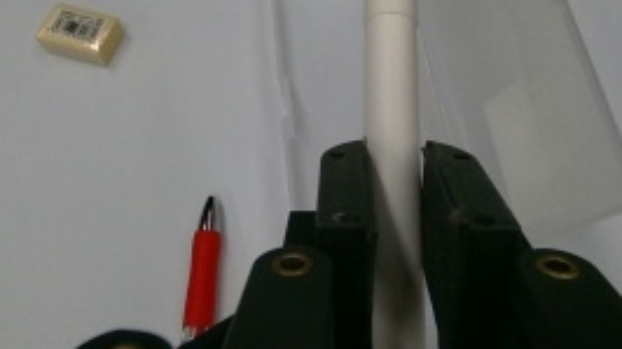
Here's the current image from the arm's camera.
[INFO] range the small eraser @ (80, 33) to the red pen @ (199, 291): 13.9 centimeters.
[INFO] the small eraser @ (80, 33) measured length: 3.6 centimeters.
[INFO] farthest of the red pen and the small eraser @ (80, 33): The small eraser.
